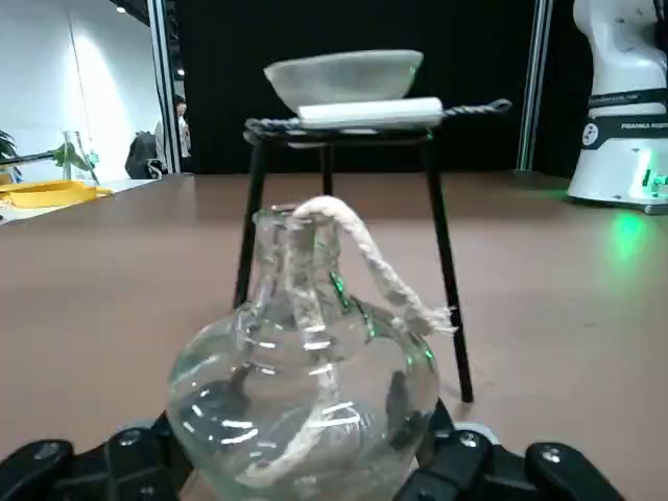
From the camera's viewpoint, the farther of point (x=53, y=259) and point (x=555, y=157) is point (x=555, y=157).
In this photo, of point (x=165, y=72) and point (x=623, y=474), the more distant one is point (x=165, y=72).
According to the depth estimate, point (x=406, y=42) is 4.0 feet from the camera.
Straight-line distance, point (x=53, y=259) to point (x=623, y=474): 1.6 feet.
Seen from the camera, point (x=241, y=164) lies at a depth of 4.3 feet.
